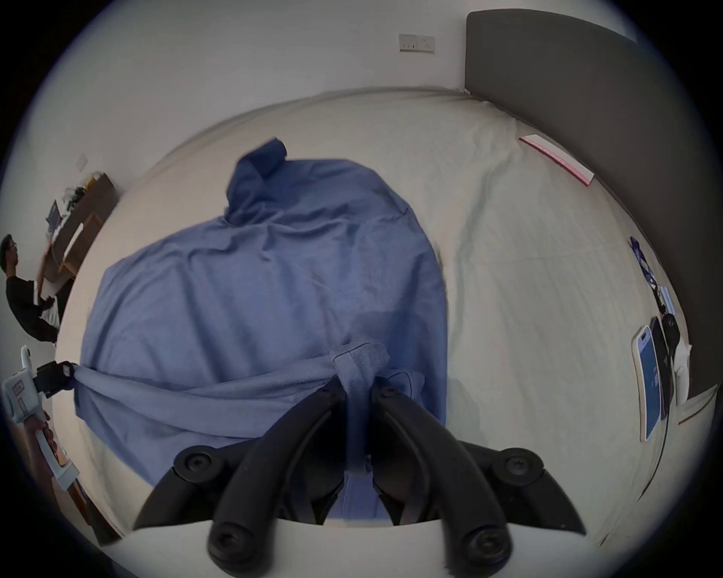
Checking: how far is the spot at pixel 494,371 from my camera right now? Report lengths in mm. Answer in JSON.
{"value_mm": 147}

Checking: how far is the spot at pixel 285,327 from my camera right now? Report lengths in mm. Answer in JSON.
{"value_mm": 178}

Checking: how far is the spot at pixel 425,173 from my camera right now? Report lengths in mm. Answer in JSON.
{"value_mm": 281}

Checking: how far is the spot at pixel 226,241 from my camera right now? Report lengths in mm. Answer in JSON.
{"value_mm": 228}

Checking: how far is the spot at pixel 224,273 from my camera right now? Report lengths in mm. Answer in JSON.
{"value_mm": 210}

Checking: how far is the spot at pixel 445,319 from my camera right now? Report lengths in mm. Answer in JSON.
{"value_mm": 171}

